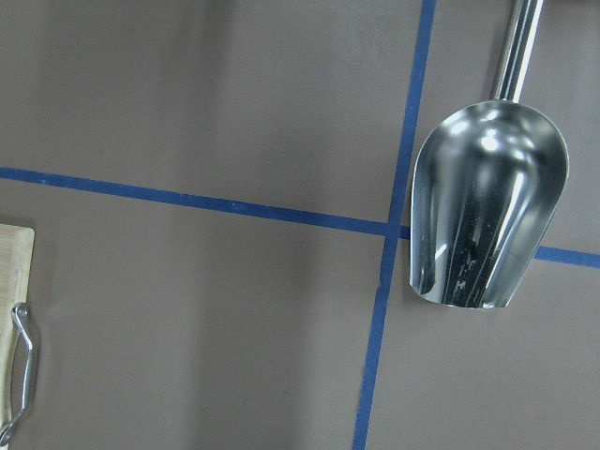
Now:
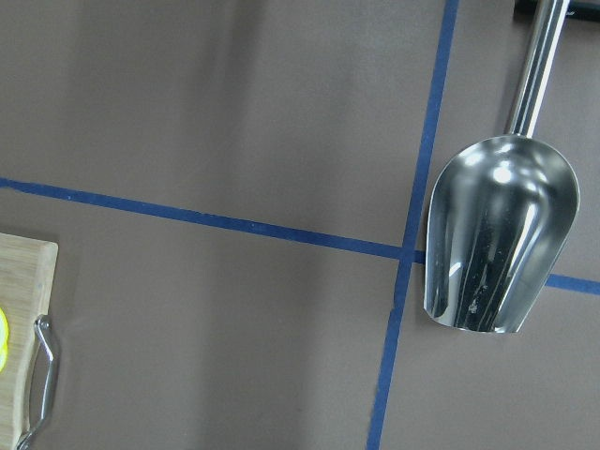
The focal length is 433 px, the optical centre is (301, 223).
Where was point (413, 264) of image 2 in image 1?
[399, 241]
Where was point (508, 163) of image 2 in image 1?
[495, 131]
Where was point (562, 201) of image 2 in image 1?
[550, 168]
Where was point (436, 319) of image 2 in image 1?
[423, 295]
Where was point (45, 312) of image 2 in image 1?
[23, 300]
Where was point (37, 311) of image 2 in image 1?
[14, 299]
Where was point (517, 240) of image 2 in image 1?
[506, 212]
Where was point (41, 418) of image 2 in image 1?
[22, 408]
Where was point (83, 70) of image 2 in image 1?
[54, 49]
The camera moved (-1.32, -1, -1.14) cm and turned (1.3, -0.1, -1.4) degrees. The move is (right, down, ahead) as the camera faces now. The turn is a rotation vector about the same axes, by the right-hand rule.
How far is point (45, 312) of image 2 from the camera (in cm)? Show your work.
Match in image 1: (23, 300)
Lens distortion: small
With the camera's turn undone = (23, 300) rotated by (-1.3, 0.1, 1.4) degrees = (21, 303)
Shift in x = 21 - 45 = -24 px
Pixels from centre = 21 - 301 = -280 px
Depth = (focal length * move right - pixels from centre * move ahead) / shift = (433 * (-1.32) - (-280) * (-1.14)) / (-24) = (-571.56 - 319.2) / (-24) = -890.76 / (-24) = 37.1 cm
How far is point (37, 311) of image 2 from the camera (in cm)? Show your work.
Match in image 1: (14, 299)
Lens distortion: small
With the camera's turn undone = (14, 299) rotated by (-1.3, 0.1, 1.4) degrees = (12, 302)
Shift in x = 12 - 37 = -25 px
Pixels from centre = 12 - 301 = -289 px
Depth = (focal length * move right - pixels from centre * move ahead) / shift = (433 * (-1.32) - (-289) * (-1.14)) / (-25) = (-571.56 - 329.46) / (-25) = -901.02 / (-25) = 36.0 cm
